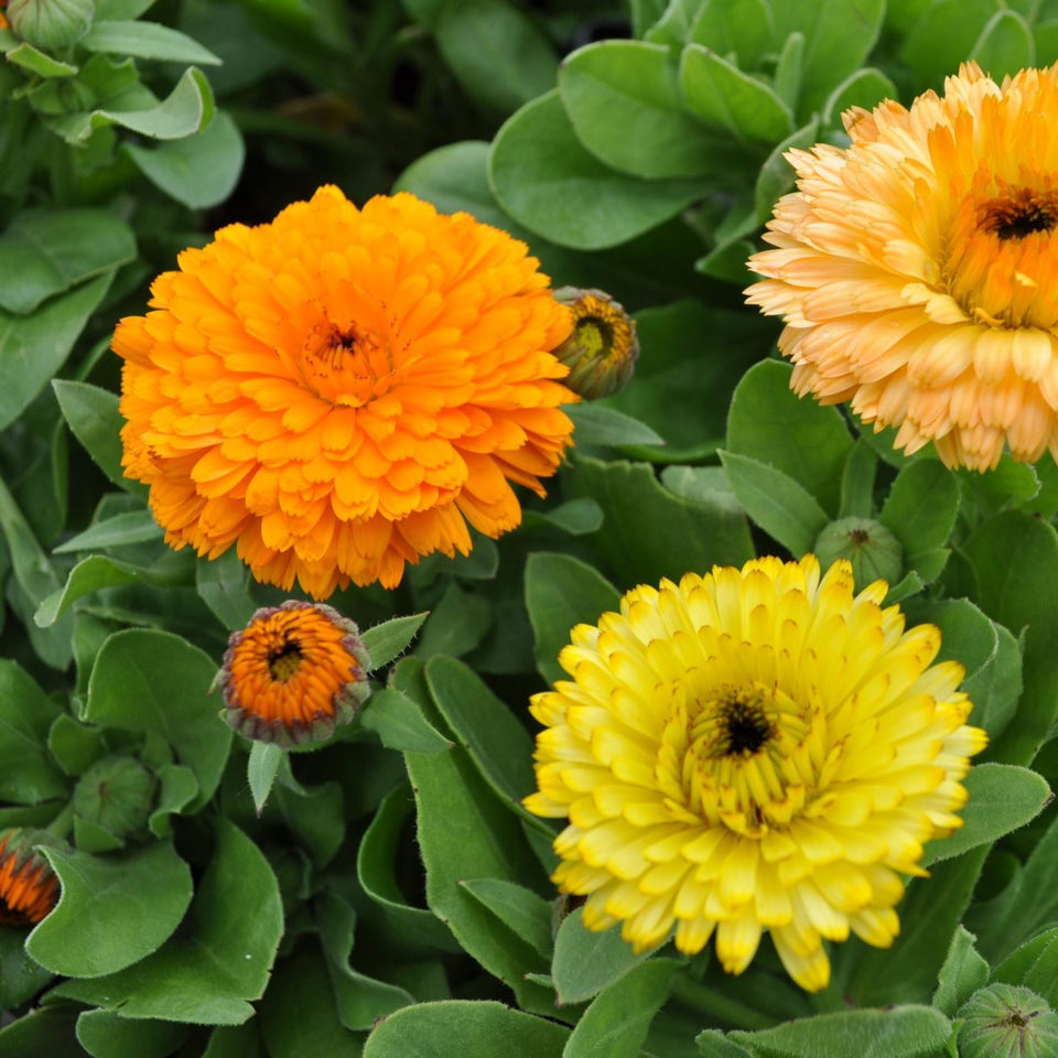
Find the depth of the green flower bud located at <597, 343>. [inches]
12.3
Find the depth of the spot at pixel <311, 225>. [inches]
12.1
Find the depth of the spot at pixel <1016, 672>. [inches]
12.1
